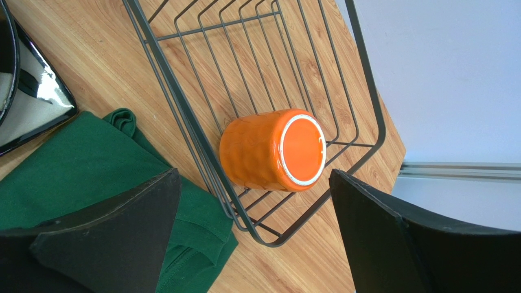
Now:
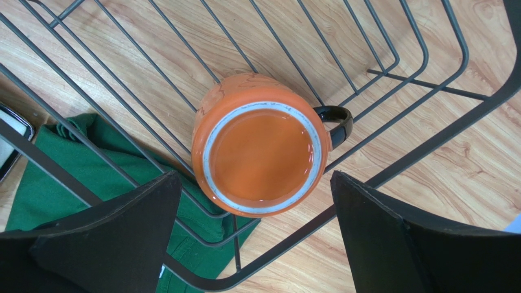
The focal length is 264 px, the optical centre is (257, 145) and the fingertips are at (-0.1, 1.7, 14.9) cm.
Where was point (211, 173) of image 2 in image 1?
[282, 151]
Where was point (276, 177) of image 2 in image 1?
[306, 164]
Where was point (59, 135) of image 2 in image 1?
[107, 121]
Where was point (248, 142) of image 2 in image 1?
[298, 138]
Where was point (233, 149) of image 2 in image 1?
[291, 139]
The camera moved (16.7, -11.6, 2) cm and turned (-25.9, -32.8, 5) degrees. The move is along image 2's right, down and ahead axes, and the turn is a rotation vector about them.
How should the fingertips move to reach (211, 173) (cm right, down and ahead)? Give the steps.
Match in image 1: (282, 151)
Lens distortion: small
Without the rotation = (282, 151) rotated by (25.9, 32.8, -5) degrees = (478, -10)
Parallax in x = 478 - 211 = 267 px
Pixels from centre = 478 - 257 = 221 px
Depth = (focal length * move right - pixels from centre * move ahead) / parallax = (264 * 16.7 - 221 * 2) / 267 = (4408.8 - 442) / 267 = 3966.8 / 267 = 14.9 cm
Right of the camera = (x - centre x) * depth / focal length = (211 - 257) * 14.9 / 264 = -2.6 cm
Down from the camera = (y - centre y) * depth / focal length = (173 - 145) * 14.9 / 264 = 1.6 cm
From the fingertips = (right, down, depth) - fingertips = (-2.6, 1.6, 14.9) - (-0.1, 1.7, 14.9) = (-2.5, -0.1, 0.0) cm
If I closed now, would that point be between the fingertips? maybe
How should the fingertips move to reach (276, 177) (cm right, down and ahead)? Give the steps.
Match in image 1: (306, 164)
Lens distortion: small
Without the rotation = (306, 164) rotated by (25.9, 32.8, -5) degrees = (521, 2)
Parallax in x = 521 - 276 = 245 px
Pixels from centre = 521 - 257 = 264 px
Depth = (focal length * move right - pixels from centre * move ahead) / parallax = (264 * 16.7 - 264 * 2) / 245 = (4408.8 - 528) / 245 = 3880.8 / 245 = 15.8 cm
Right of the camera = (x - centre x) * depth / focal length = (276 - 257) * 15.8 / 264 = 1.1 cm
Down from the camera = (y - centre y) * depth / focal length = (177 - 145) * 15.8 / 264 = 1.9 cm
From the fingertips = (right, down, depth) - fingertips = (1.1, 1.9, 15.8) - (-0.1, 1.7, 14.9) = (1.2, 0.2, 0.9) cm
If I closed now, would that point be between the fingertips? yes
